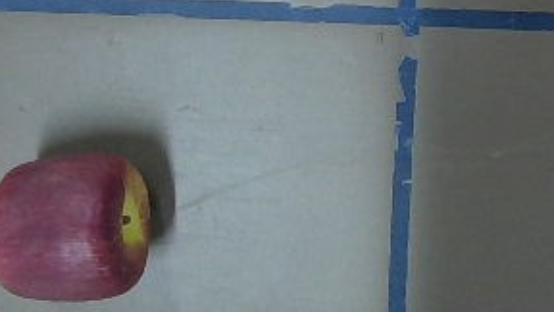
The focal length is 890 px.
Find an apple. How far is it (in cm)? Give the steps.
Position in the image: (68, 216)
Endpoints: (68, 156), (68, 299)
Size in pixels = 299 − 156 = 143 px
Real size ≈ 7.1 cm
Distance from the camera = focal length × real size / size in pixels = 890 × 7.1 / 143 = 44.2 cm
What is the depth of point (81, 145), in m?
0.49
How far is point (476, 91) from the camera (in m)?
0.48
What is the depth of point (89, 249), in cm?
43.5
